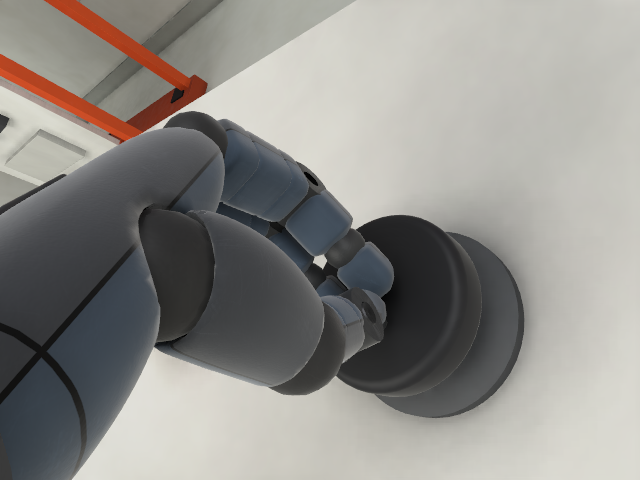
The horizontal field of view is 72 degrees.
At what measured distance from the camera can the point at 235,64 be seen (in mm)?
2338

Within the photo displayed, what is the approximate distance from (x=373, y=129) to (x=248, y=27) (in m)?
2.442

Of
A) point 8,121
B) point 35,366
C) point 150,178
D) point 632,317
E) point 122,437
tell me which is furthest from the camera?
point 8,121

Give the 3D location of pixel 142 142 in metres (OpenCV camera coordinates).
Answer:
(-0.036, -0.020, 0.090)

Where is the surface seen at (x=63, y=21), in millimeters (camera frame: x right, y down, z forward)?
(-1866, -1590, 3206)

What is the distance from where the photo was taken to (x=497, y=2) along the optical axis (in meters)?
0.222

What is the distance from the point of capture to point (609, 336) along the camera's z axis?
0.141 meters

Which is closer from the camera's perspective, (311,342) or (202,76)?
(311,342)

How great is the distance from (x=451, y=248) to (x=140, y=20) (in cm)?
357.3

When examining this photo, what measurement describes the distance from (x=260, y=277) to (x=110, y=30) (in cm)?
250.5

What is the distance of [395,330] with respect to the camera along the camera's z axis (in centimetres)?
14.8

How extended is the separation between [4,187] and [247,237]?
4.427 m

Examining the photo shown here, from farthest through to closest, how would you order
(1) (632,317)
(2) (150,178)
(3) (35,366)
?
(1) (632,317) > (2) (150,178) > (3) (35,366)

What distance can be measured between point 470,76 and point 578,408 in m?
0.155

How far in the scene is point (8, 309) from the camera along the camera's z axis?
0.049 m

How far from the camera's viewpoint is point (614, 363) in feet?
0.452

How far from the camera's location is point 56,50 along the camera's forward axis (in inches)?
138.34

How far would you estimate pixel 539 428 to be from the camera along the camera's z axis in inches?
5.71

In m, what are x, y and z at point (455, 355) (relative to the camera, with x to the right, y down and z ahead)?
(0.043, 0.037, 0.140)

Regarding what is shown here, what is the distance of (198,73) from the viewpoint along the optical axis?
2654 mm

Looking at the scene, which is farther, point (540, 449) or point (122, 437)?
point (122, 437)

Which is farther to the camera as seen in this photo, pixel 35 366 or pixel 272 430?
pixel 272 430

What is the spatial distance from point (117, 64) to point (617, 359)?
13.492 ft
